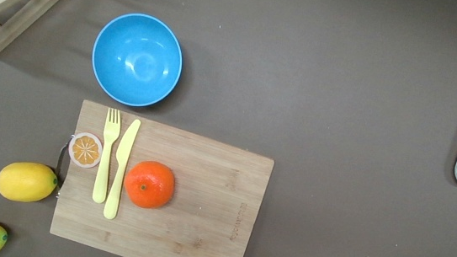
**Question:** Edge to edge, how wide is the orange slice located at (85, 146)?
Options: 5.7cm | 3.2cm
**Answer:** 5.7cm

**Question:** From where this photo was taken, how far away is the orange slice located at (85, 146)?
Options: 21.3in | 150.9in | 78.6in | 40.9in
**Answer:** 21.3in

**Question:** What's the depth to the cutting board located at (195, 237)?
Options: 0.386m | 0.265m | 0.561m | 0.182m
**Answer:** 0.561m

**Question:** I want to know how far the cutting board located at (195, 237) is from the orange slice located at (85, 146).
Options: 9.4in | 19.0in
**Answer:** 9.4in

